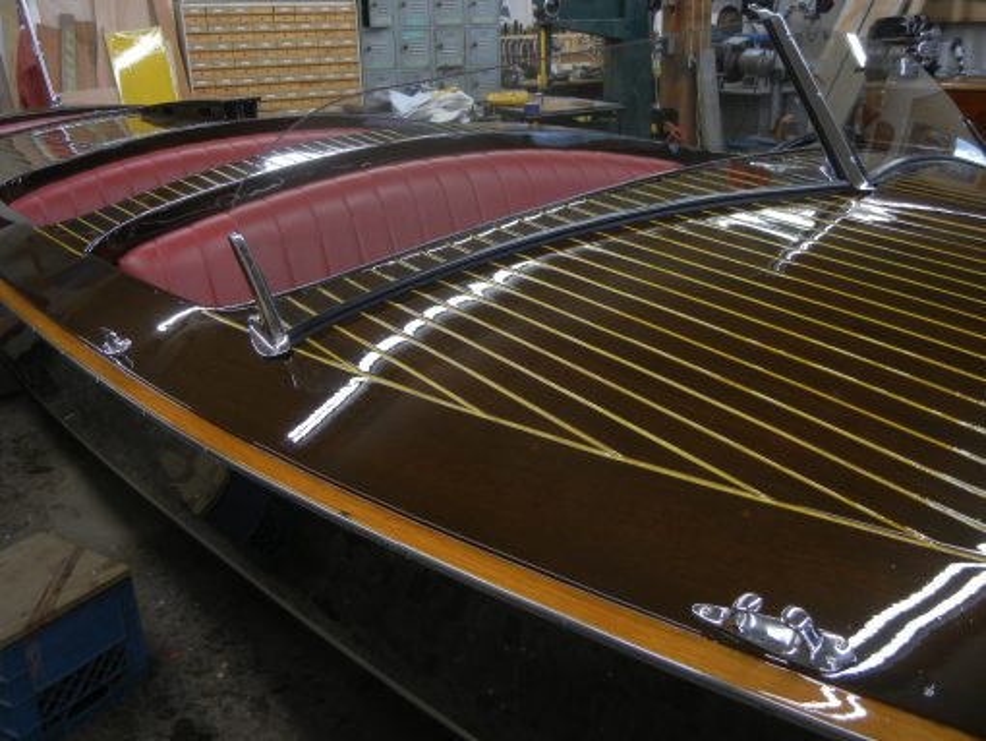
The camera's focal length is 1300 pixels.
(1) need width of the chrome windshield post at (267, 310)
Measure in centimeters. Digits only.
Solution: 4.8
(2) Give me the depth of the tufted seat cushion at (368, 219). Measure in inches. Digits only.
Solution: 97.8
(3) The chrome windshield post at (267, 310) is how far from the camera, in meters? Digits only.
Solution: 1.984
